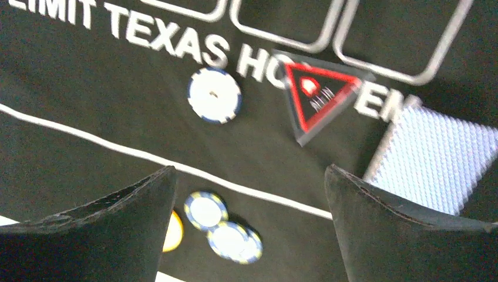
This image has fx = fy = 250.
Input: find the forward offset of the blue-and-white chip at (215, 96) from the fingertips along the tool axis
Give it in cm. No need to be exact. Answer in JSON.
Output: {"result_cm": 7}
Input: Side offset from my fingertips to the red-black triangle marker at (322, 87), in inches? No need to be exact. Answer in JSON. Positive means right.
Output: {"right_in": 2}
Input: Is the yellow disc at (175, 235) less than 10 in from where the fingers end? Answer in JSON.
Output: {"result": true}
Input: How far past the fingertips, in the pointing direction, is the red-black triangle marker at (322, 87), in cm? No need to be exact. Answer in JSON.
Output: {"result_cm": 6}
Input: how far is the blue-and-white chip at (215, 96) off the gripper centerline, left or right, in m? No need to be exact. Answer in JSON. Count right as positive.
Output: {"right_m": -0.03}
